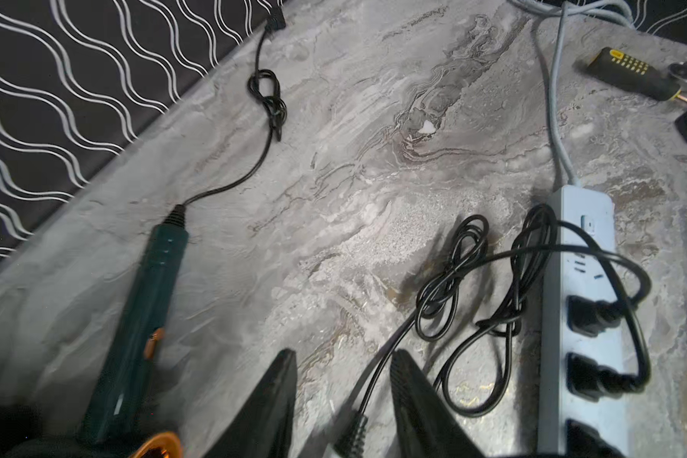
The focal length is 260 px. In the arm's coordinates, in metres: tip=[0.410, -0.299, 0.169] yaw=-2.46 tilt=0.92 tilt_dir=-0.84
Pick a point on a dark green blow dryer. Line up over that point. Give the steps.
Dark green blow dryer: pixel (140, 312)
Spot straight below the gripper: (357, 357)
Offset right in the image ~ -0.186 m
Offset up in the image ~ 0.033 m
Image right, in the arm's axes = (cos(yaw), sin(yaw)) = (cos(-2.46), sin(-2.46)) = (-0.777, -0.630)
Image up, in the arm's axes = (-sin(yaw), cos(yaw)) = (0.630, -0.777)
Move = offset right * image right + offset up * image up = -0.186 * (-0.777, -0.630) + 0.033 * (0.630, -0.777) = (0.165, 0.092) m
Target = tip + move = (0.410, -0.299) + (0.165, 0.092) = (0.575, -0.207) m
Distance to move = sqrt(0.165**2 + 0.092**2) = 0.189 m
Lined up before the move (within 0.02 m)? 0.189 >= 0.02, so no
